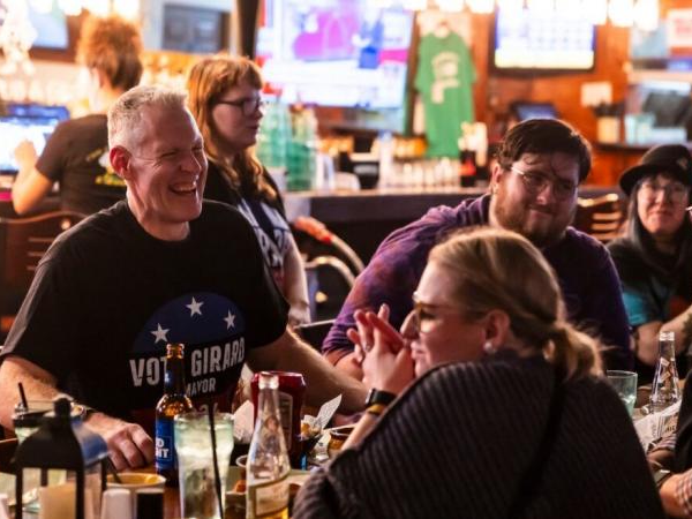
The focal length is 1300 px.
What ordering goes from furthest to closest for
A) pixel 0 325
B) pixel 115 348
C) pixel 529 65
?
pixel 529 65 > pixel 0 325 > pixel 115 348

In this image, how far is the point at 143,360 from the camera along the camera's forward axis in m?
3.08

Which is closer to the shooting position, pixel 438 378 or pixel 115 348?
pixel 438 378

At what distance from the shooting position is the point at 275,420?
2.18m

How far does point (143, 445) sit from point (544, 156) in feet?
5.21

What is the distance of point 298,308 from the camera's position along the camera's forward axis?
4964 millimetres

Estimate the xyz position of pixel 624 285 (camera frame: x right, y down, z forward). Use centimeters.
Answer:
(102, 9, 474)

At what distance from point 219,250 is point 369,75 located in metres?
7.16

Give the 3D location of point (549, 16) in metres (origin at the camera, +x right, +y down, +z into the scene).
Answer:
(1.82, -2.17, 11.59)

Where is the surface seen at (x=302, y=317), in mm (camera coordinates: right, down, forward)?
(-166, 223, 4983)

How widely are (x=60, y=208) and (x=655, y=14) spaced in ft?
22.0

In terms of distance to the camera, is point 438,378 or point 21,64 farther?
point 21,64

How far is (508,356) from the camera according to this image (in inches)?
81.2

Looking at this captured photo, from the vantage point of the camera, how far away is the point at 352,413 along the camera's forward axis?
319cm

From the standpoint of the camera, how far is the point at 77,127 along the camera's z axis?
17.9 ft

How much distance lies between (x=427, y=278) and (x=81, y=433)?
2.16ft

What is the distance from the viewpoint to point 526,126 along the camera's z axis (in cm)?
371

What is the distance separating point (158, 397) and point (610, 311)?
1447 mm

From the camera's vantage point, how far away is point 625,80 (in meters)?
12.2

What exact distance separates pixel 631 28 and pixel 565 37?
1102 mm

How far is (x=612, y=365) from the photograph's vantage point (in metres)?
3.84

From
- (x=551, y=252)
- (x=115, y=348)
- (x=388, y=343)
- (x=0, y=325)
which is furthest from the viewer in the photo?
(x=0, y=325)

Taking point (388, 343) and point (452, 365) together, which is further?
point (388, 343)
